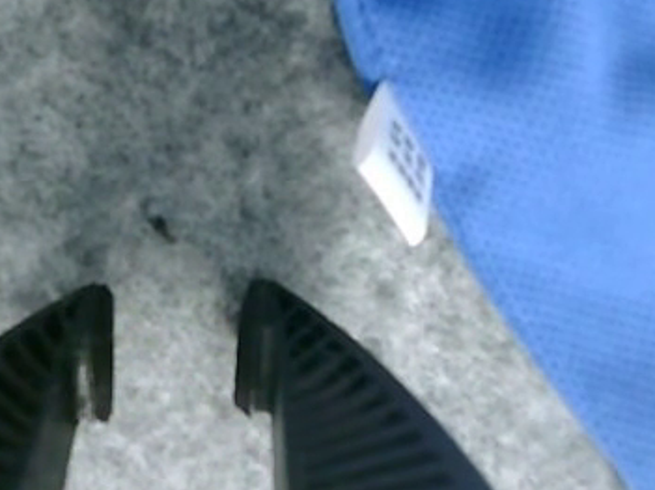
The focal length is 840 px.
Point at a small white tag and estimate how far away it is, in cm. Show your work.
Position in the image: (398, 163)
Edges: (364, 112), (426, 228)
Size in the image = √((426 - 364)² + (228 - 112)²) = 132 px
Actual size ≈ 1.8 cm
Depth = focal length · actual size / size in the image = 840 · 1.8 / 132 = 11.5 cm
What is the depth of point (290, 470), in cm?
8.6
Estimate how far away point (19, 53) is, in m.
0.118
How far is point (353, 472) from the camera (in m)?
0.086
